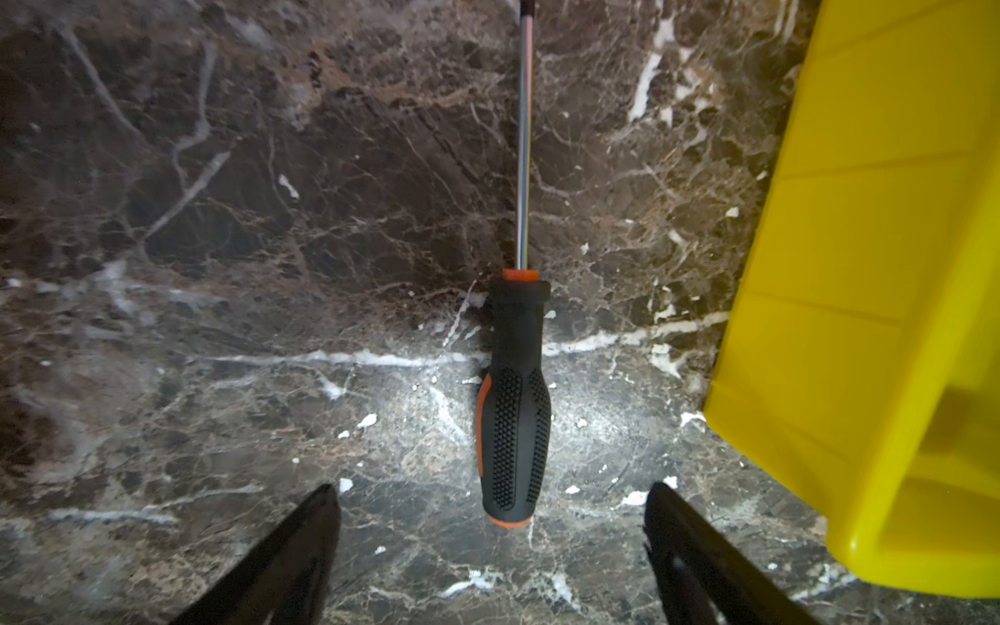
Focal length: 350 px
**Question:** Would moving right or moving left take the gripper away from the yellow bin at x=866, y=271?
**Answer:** left

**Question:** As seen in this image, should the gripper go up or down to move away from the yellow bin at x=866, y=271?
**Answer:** down

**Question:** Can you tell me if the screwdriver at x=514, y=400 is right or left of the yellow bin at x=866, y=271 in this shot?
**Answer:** left

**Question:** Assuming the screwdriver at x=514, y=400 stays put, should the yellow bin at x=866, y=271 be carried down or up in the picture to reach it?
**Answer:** down

